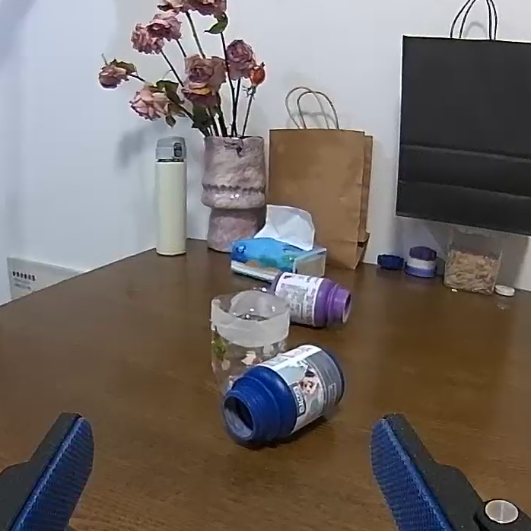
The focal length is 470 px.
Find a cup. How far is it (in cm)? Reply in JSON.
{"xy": [249, 323], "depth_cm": 40.0}
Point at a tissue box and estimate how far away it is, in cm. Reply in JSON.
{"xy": [262, 259], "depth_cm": 77.2}
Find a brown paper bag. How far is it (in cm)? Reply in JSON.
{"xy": [317, 166], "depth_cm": 88.0}
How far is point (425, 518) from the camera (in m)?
0.081
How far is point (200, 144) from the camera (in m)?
1.051
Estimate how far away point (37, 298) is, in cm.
68.2
